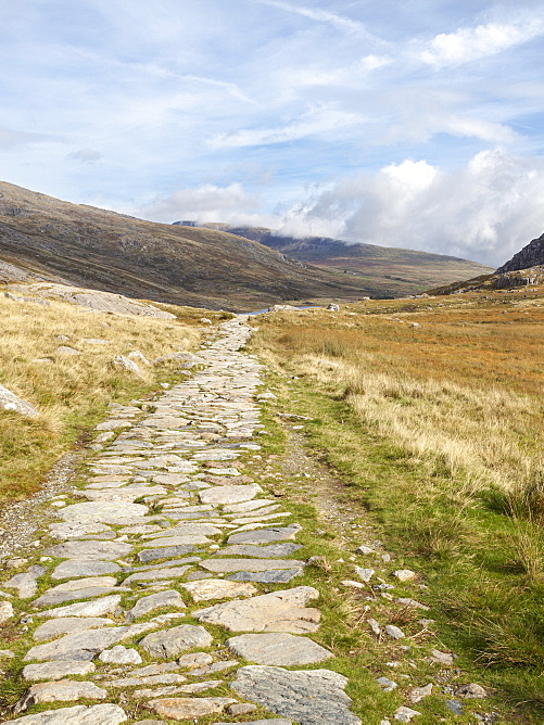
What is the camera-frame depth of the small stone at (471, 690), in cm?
351.7
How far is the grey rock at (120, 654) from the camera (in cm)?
367.4
